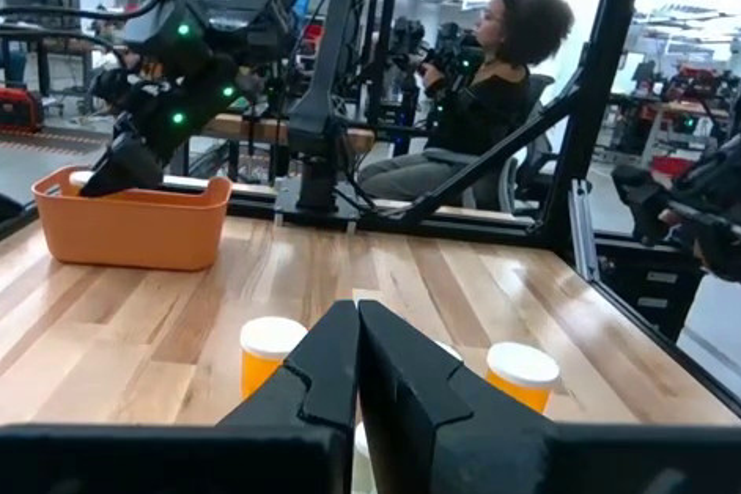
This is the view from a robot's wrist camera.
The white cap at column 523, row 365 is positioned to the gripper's right.
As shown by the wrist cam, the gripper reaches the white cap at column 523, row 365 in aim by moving down.
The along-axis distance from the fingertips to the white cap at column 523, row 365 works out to 18.6 cm.
